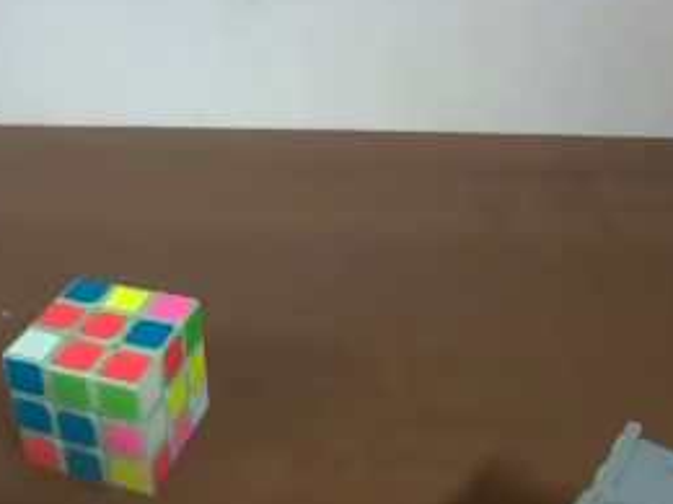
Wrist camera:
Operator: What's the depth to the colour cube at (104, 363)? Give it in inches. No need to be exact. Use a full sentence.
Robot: The depth of the colour cube at (104, 363) is 12 in.
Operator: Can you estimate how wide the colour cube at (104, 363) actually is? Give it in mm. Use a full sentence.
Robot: A grasp on the colour cube at (104, 363) requires a jaw opening of about 83 mm.
